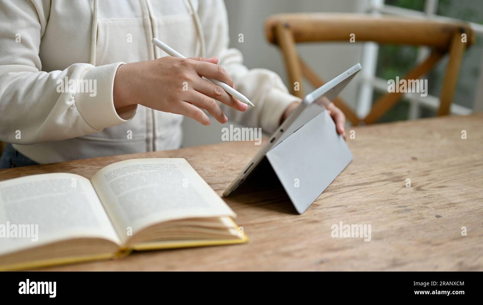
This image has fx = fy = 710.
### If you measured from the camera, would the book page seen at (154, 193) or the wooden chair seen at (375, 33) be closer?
book page

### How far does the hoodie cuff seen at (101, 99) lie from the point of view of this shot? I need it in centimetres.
81.9

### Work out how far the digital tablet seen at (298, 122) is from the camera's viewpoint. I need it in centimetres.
81.0

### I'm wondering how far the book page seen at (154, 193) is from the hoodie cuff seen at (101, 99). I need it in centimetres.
15.6

